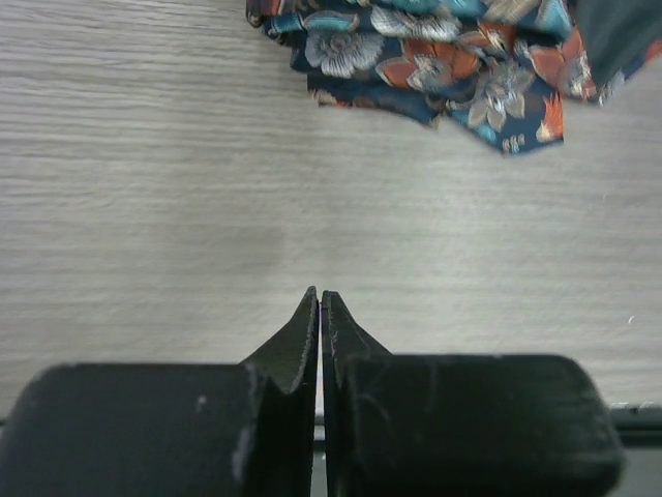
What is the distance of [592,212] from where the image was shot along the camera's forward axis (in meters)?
0.20

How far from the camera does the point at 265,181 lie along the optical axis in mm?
177

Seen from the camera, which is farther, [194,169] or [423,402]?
[194,169]

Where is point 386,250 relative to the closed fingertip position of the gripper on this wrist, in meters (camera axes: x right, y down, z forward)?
(0.029, -0.019, 0.044)

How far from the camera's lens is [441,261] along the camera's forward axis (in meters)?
0.20

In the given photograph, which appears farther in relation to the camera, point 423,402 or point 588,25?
point 588,25

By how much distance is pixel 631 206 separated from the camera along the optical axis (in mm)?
201

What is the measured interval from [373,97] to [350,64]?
0.050 feet

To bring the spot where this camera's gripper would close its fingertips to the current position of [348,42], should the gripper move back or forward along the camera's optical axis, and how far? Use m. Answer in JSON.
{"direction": "back", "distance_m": 0.025}

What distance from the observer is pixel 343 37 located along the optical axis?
0.12m

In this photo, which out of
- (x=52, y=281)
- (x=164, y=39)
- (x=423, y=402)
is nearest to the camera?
(x=423, y=402)

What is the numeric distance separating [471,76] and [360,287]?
10.5 cm

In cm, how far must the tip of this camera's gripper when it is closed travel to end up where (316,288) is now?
4.6

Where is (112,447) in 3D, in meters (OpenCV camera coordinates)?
(-0.016, 0.015, 0.030)

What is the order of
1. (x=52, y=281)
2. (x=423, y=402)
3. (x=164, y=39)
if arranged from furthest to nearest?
1. (x=52, y=281)
2. (x=164, y=39)
3. (x=423, y=402)

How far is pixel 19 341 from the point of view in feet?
0.61

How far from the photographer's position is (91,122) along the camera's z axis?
16.2 cm

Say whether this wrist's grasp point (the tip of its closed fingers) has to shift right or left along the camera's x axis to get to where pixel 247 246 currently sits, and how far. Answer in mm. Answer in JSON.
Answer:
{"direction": "left", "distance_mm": 35}

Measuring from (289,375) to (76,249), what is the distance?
0.15 m

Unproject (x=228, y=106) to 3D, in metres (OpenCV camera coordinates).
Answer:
(-0.043, -0.059, 0.166)

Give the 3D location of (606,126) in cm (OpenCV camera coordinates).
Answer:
(12.8, -5.8, 18.7)

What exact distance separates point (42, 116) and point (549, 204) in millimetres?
225

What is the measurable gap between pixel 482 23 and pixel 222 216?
0.12 metres

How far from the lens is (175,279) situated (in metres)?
0.19

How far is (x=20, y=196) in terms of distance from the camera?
6.60 inches

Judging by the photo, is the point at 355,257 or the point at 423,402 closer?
the point at 423,402

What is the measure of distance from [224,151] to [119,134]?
0.04 metres
